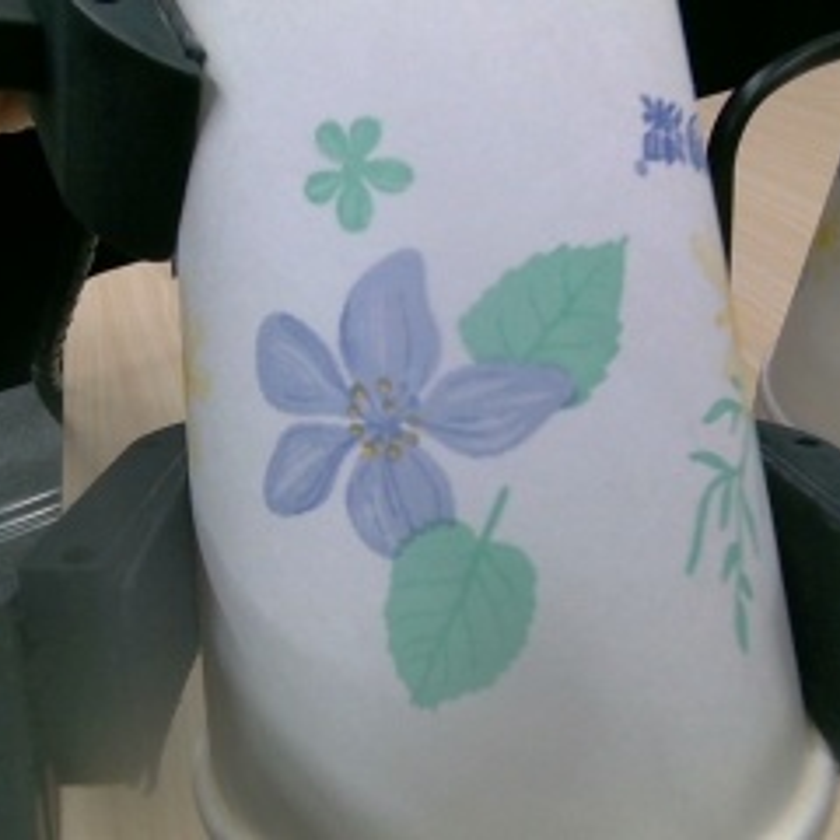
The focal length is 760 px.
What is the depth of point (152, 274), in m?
0.433
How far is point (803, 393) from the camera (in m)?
0.176
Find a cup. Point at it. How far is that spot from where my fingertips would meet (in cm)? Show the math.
Where the fingertips would meet: pixel (464, 463), depth ≈ 11.2 cm
Cup: pixel (502, 670), depth ≈ 5.2 cm
Ahead = object depth - fingertip depth = 5.2 - 11.2 = -6.0 cm
Right of the fingertips ≈ -0.2 cm
Down from the fingertips ≈ 1.1 cm
Distance = sqrt(ahead^2 + right^2 + down^2) = sqrt((-6.0)^2 + (-0.2)^2 + 1.1^2) = 6.1 cm
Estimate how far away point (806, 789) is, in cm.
6.4
